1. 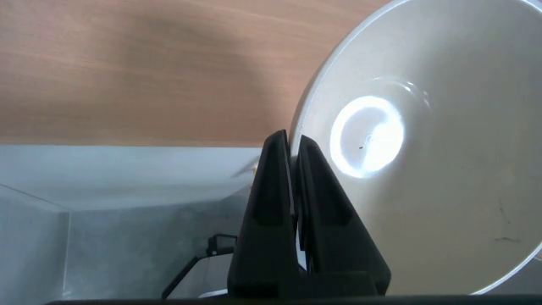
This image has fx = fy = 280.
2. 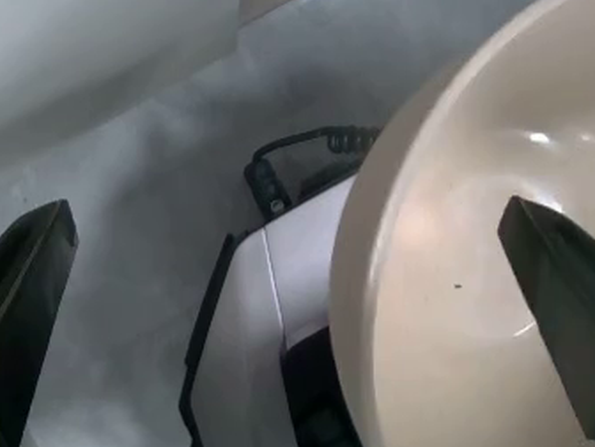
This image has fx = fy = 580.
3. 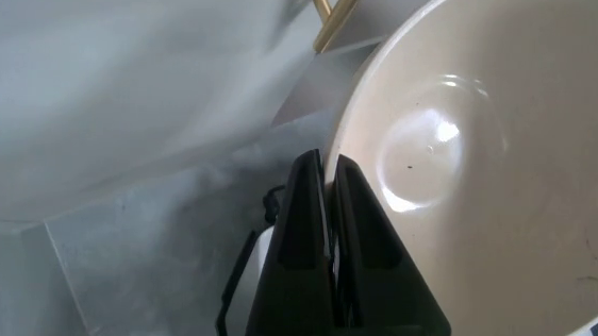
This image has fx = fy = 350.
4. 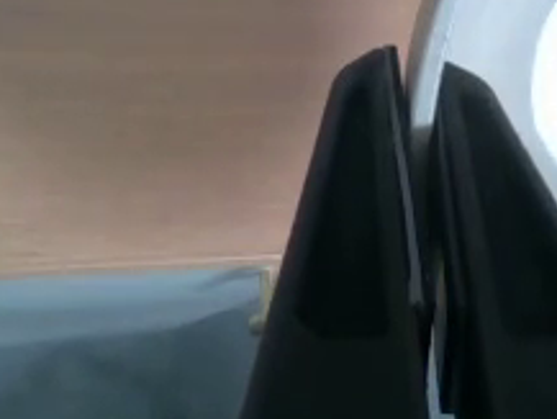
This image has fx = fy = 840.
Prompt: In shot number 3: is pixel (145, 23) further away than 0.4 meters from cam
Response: No

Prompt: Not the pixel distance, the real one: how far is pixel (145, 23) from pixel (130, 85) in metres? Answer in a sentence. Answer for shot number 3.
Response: Pixel (145, 23) and pixel (130, 85) are 0.077 meters apart.

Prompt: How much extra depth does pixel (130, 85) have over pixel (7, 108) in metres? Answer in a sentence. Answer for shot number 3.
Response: The difference in camera distance, pixel (130, 85) minus pixel (7, 108), is 0.041 meters.

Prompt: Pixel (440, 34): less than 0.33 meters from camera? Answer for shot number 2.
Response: No

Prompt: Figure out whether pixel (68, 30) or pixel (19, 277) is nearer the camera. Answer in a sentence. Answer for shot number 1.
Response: Out of pixel (19, 277) and pixel (68, 30), closest to the camera is pixel (68, 30).

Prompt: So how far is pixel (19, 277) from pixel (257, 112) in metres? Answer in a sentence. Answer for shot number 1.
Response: Between pixel (19, 277) and pixel (257, 112), the distance is 0.645 meters.

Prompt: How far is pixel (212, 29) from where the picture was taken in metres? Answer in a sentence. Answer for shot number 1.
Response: The image puts pixel (212, 29) at a depth of 0.280 meters.

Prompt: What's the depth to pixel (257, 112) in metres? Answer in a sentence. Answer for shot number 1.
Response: The depth of pixel (257, 112) is 0.286 meters.

